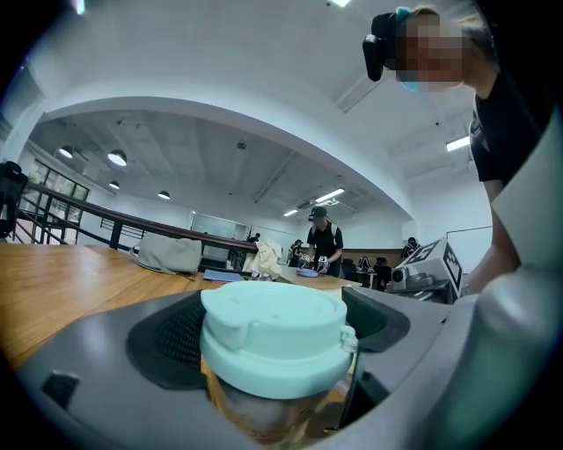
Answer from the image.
What is the distance between the camera and the point at (398, 179) in m?
2.33
What's the distance from my viewpoint to the point at (261, 156) in m?
3.67
I'd like the distance from the camera to the point at (367, 231). I need it in m.
3.86
What's the spatial distance between the point at (261, 156) and the point at (367, 231) in m?
4.07
What's the distance to the point at (399, 194) from the camera position in m?
2.18
The point at (196, 121) is how far from the camera in m?
2.53
How far does the point at (286, 141) lie from the point of view of this shot in m?
1.32
Estimate the camera's range to the point at (348, 208). I need it in m.
4.40
